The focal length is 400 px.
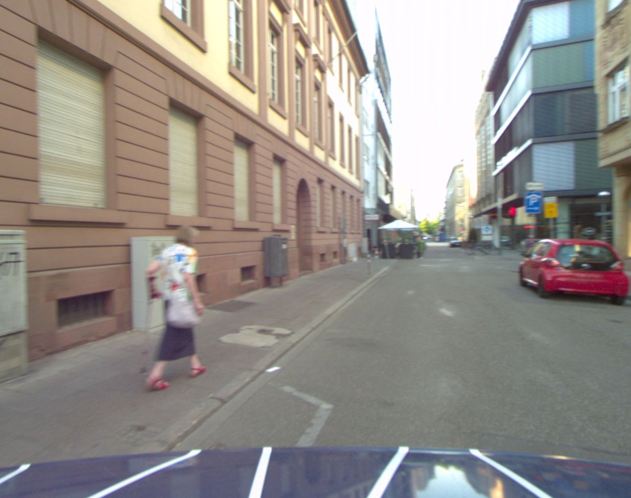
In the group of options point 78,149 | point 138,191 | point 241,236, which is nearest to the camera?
point 78,149

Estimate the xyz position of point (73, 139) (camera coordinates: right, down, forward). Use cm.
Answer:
(-341, -153, 524)

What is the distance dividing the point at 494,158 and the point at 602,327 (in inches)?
1558

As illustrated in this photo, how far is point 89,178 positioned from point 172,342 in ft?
10.6

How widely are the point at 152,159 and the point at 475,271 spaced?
50.2 feet

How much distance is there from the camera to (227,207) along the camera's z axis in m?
9.21

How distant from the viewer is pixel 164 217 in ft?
22.3

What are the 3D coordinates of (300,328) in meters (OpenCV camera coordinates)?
(-0.35, 1.47, 7.45)

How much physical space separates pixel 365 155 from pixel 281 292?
22631 mm

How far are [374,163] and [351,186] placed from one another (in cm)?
1311

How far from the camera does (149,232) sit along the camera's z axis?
648cm

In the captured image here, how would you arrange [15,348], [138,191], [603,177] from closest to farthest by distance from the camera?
[15,348], [138,191], [603,177]

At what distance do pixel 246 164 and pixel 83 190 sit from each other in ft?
19.0

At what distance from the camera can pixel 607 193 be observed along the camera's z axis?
79.0 feet

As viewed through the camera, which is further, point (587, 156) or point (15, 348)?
point (587, 156)

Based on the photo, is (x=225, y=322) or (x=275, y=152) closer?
(x=225, y=322)

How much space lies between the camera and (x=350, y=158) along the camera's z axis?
86.6ft

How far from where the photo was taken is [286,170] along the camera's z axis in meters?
13.5

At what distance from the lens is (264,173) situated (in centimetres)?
1146

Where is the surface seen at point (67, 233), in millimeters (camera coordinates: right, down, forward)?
(-3213, -201, 4818)

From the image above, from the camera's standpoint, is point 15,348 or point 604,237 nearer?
point 15,348

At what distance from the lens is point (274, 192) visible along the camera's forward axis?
11.8 m

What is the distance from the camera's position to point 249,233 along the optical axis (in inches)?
410
